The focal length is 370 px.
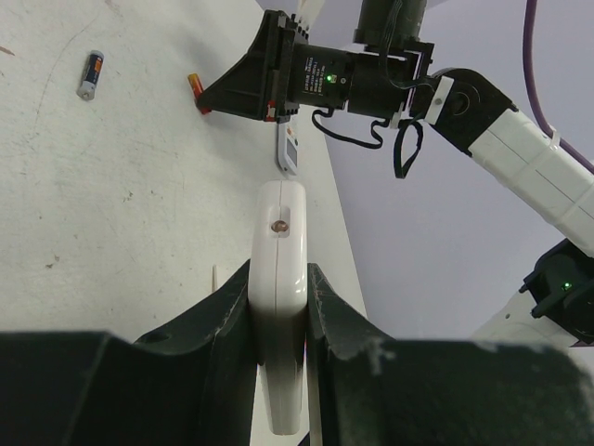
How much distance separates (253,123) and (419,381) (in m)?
0.52

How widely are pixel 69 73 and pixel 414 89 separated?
0.896ft

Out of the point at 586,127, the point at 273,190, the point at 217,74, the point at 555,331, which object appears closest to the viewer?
the point at 273,190

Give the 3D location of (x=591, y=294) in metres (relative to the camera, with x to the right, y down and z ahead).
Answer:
(0.287, 0.065, 0.349)

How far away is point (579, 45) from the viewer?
0.72 m

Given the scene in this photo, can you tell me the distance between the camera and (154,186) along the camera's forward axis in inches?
11.96

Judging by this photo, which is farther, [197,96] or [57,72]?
[197,96]

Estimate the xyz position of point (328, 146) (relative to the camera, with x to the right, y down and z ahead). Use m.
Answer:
(0.083, -0.202, 0.917)

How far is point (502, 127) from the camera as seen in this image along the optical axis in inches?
12.63

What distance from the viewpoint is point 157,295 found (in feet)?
0.91

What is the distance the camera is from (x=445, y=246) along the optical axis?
2.604 feet

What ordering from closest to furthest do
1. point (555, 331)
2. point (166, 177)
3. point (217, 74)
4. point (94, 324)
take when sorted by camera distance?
point (94, 324) < point (166, 177) < point (555, 331) < point (217, 74)

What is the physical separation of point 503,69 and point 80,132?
0.84 meters

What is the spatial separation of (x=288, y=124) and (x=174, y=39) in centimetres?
24.0

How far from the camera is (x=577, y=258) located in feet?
1.25

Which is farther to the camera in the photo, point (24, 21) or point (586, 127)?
point (586, 127)

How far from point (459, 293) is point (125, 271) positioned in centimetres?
71.1

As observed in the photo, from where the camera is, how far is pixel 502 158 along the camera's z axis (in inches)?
13.06

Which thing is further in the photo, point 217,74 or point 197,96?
point 217,74

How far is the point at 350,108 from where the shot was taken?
35.6cm

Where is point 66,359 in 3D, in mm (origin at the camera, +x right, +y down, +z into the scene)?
(-22, 13, 35)

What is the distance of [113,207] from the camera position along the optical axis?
25.9cm

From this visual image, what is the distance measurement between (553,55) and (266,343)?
2.995 ft
